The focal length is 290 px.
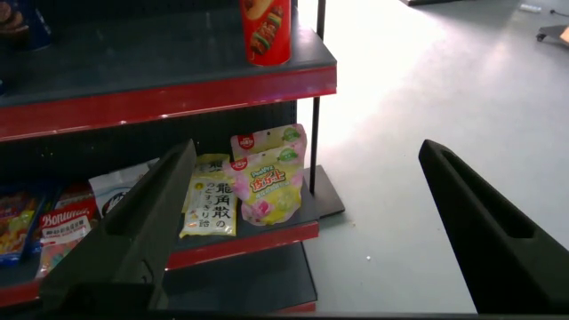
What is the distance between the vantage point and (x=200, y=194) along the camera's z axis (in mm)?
752

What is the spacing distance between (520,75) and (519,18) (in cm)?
113.3

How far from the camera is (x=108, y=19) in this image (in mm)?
572

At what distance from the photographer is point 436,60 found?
226.8 centimetres

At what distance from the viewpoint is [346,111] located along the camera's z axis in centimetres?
183.9

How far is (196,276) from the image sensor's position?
102.9cm

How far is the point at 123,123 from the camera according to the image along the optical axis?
386 millimetres

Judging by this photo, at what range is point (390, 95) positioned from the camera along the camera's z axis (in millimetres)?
1959

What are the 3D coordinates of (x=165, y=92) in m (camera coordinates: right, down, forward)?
(-0.159, -0.090, 0.384)

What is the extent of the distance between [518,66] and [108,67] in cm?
282.4

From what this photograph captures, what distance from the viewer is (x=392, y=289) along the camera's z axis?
3.689 feet

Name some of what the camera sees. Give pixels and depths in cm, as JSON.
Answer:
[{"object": "snack bags", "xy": [267, 178], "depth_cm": 64.0}]

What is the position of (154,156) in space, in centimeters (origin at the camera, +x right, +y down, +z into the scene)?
(-37.8, -1.4, 83.5)

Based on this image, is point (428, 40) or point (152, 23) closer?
point (152, 23)

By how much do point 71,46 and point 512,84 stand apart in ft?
8.448

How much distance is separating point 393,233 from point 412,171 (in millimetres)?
401

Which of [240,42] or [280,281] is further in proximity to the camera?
[280,281]

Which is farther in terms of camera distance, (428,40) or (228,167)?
(428,40)
